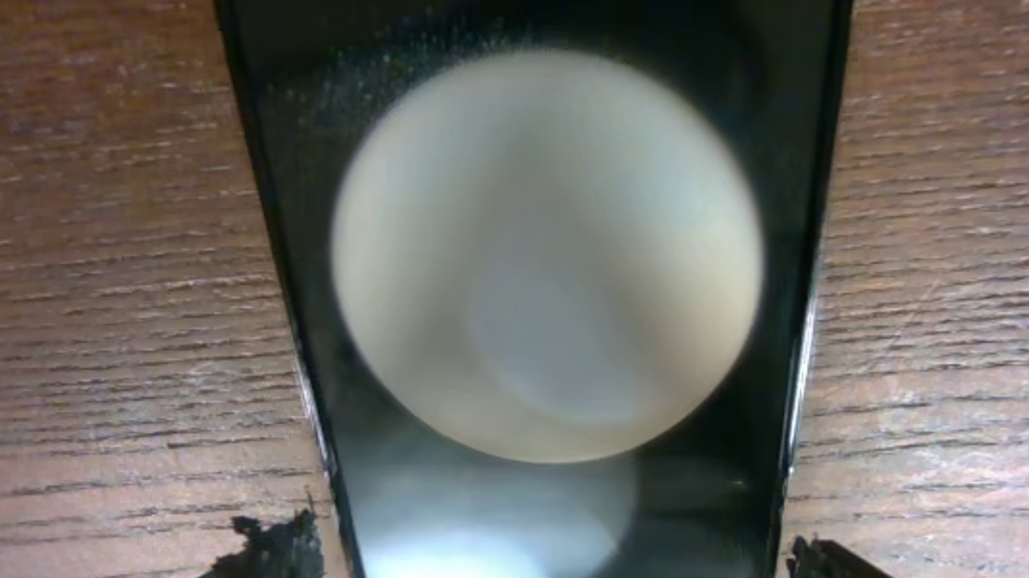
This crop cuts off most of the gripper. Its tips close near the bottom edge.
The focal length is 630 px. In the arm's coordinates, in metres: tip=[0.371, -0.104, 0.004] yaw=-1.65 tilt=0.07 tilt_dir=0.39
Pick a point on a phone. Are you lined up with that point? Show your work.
Phone: pixel (609, 551)
Where the gripper would land: (566, 525)
Offset right in the image ~ 0.007 m
Offset up in the image ~ -0.005 m
Image right, in the arm's axes = (cos(yaw), sin(yaw)) = (cos(-1.65), sin(-1.65)) = (-0.079, -0.997)
Image up, in the arm's axes = (-sin(yaw), cos(yaw)) = (0.997, -0.079)
Move = offset right * image right + offset up * image up = 0.007 * (-0.079, -0.997) + (-0.005) * (0.997, -0.079) = (-0.006, -0.007) m
Target = tip + move = (0.371, -0.104) + (-0.006, -0.007) = (0.365, -0.111) m
Distance to move = sqrt((-0.006)**2 + (-0.007)**2) = 0.009 m
Lined up (within 0.02 m)? 0.009 < 0.02, so yes
